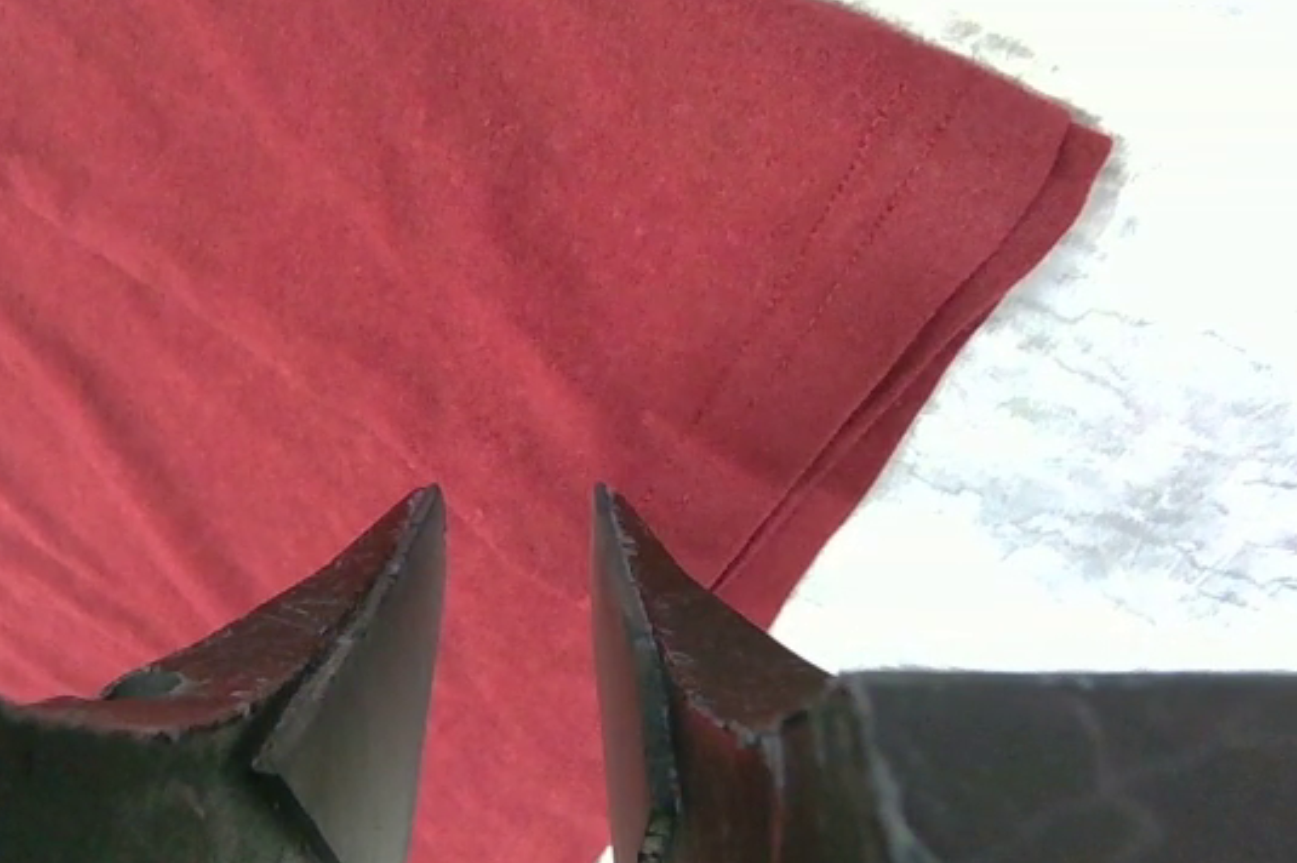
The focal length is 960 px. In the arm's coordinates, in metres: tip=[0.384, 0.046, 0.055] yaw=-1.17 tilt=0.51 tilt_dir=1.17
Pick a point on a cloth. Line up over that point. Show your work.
Cloth: pixel (233, 180)
Where the gripper would land: (601, 391)
Error right in the image ≈ -0.080 m
Error up in the image ≈ 0.033 m
Image right, in the arm's axes = (cos(yaw), sin(yaw)) = (cos(-1.17), sin(-1.17)) = (0.390, -0.921)
Image up, in the arm's axes = (-sin(yaw), cos(yaw)) = (0.921, 0.390)
Move = error right * image right + error up * image up = -0.080 * (0.390, -0.921) + 0.033 * (0.921, 0.390) = (-0.001, 0.087) m
Goal = tip + move = (0.384, 0.046) + (-0.001, 0.087) = (0.383, 0.133) m
Length of the move = sqrt((-0.001)^2 + 0.087^2) = 0.087 m
Lined up to begin with (within 0.02 m)? 0.087 >= 0.02, so no
